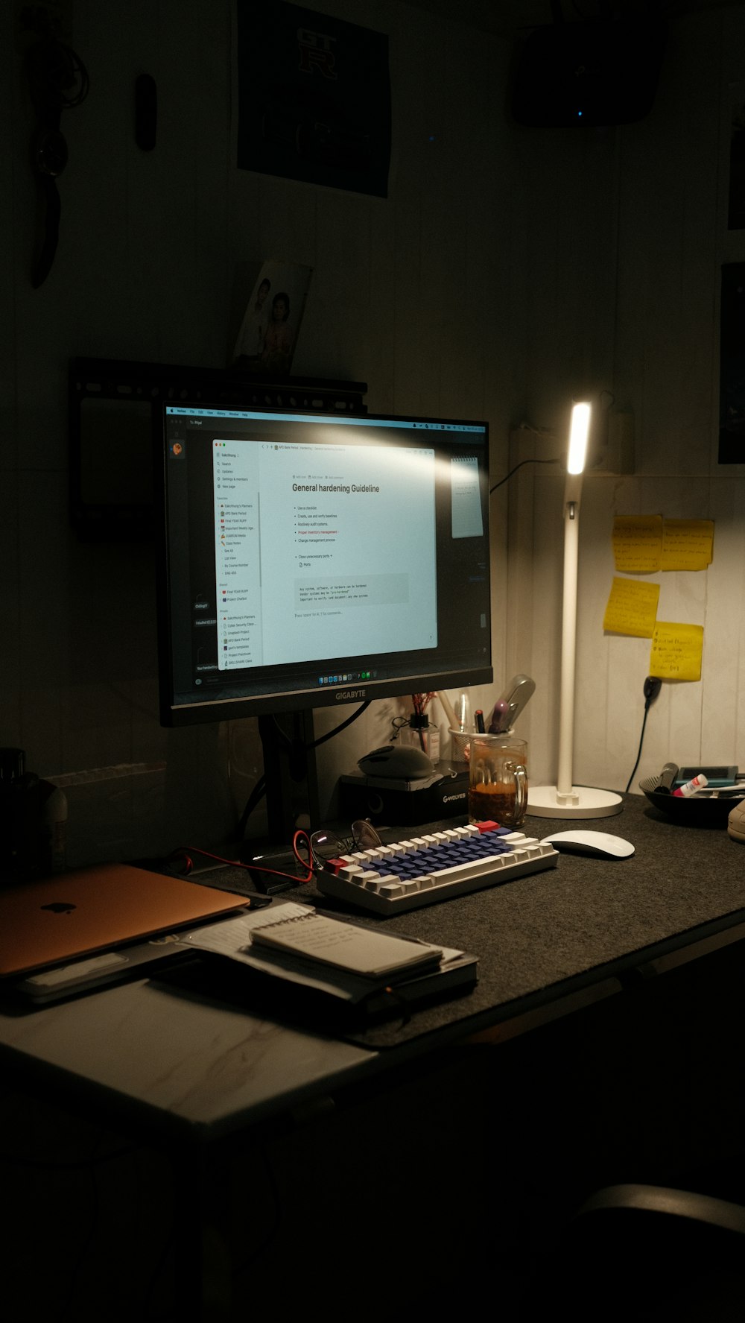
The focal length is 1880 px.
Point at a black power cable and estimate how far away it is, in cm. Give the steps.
Position in the image: (649, 700)
Endpoints: (627, 793), (655, 675)
Size in the image = sqrt((655 - 627)^2 + (793 - 675)^2) = 121 px
Actual size ≈ 18.6 cm
Depth = focal length * actual size / size in the image = 1880 * 18.6 / 121 = 289.0 cm
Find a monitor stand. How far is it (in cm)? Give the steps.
Position in the image: (289, 777)
Endpoints: (287, 850), (290, 712)
Size in the image = sqrt((290 - 287)^2 + (850 - 712)^2) = 138 px
Actual size ≈ 18.1 cm
Depth = focal length * actual size / size in the image = 1880 * 18.1 / 138 = 246.6 cm
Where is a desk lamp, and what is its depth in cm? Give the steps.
Position in the image: (564, 788)
Endpoints: (568, 815), (579, 402)
Size in the image = sqrt((579 - 568)^2 + (815 - 402)^2) = 413 px
Actual size ≈ 59.9 cm
Depth = focal length * actual size / size in the image = 1880 * 59.9 / 413 = 272.7 cm
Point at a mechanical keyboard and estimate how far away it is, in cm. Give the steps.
Position in the image: (433, 868)
Endpoints: (319, 887), (552, 847)
Size in the image = sqrt((552 - 319)^2 + (887 - 847)^2) = 236 px
Actual size ≈ 28.8 cm
Depth = focal length * actual size / size in the image = 1880 * 28.8 / 236 = 229.4 cm
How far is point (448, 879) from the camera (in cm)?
226.4
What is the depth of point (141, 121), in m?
2.407
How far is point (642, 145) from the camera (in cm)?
288.0
